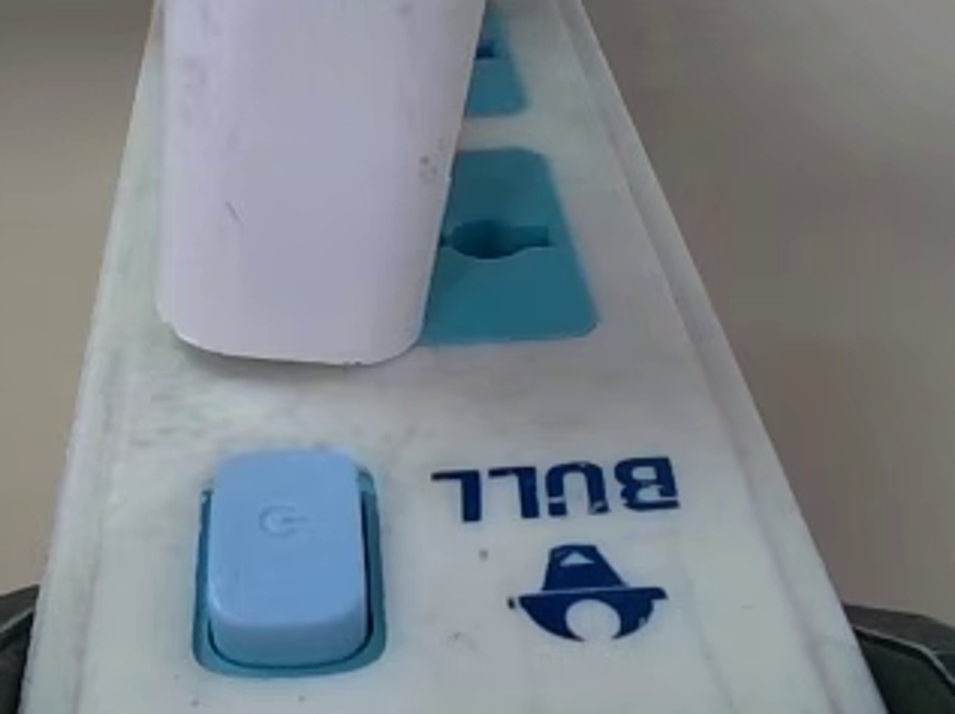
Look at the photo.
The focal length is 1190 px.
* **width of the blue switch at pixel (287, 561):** 0.4 inches
